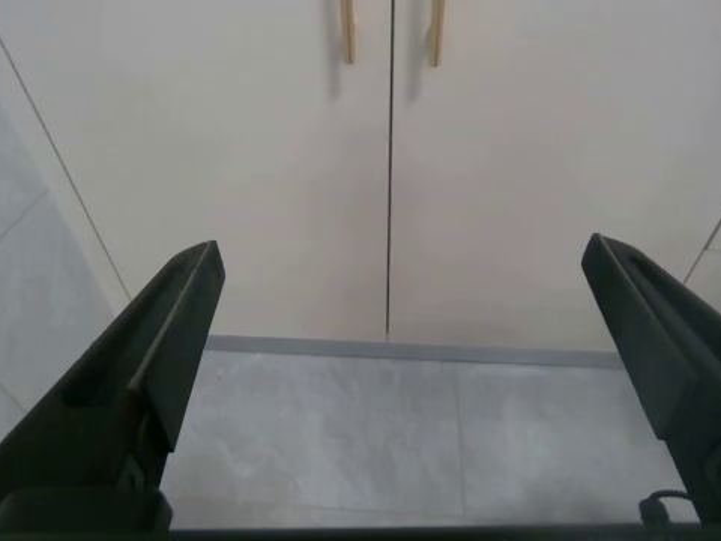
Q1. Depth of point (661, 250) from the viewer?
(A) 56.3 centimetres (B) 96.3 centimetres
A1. A

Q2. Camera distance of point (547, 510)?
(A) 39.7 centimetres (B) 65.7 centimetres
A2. B

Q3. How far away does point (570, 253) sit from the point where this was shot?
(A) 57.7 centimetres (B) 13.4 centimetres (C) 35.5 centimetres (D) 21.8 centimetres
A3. A

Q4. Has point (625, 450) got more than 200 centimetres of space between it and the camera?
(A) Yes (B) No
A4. B

